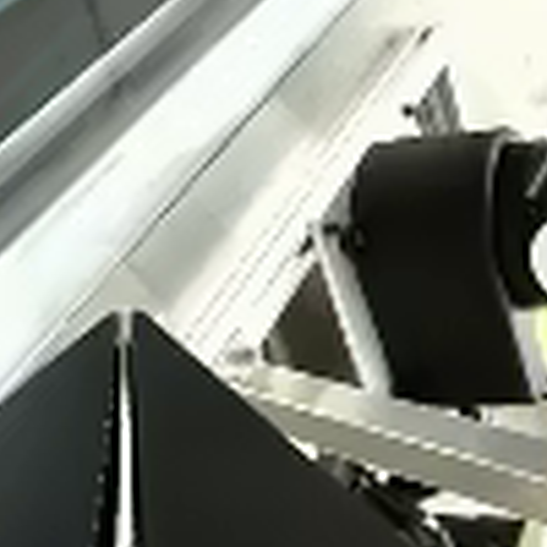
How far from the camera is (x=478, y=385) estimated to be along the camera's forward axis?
673 mm

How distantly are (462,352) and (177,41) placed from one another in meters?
0.211

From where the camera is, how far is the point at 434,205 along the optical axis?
0.634 meters

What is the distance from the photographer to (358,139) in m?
0.677

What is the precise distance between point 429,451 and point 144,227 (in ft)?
0.482

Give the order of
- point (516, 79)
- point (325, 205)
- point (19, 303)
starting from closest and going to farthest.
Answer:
point (19, 303) → point (325, 205) → point (516, 79)

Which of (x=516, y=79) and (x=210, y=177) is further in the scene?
(x=516, y=79)

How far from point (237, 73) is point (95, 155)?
0.118m

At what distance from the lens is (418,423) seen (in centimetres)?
47.3

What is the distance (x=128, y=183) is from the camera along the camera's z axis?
0.520 m

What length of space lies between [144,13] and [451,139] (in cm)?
17.9

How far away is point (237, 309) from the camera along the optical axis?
56.0 centimetres

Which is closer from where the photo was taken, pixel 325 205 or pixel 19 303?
pixel 19 303

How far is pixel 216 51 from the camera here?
1.940 ft

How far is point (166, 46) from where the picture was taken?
0.577 m

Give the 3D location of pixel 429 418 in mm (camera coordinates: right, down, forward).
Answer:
(54, 50, 476)

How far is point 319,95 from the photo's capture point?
69.6 centimetres

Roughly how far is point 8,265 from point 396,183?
249 millimetres

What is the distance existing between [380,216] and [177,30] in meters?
0.138

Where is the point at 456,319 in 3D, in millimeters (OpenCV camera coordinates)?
(87, 22, 652)

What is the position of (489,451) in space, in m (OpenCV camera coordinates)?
(0.070, 0.058, 0.450)

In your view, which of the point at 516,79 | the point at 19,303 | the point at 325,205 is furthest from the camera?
the point at 516,79
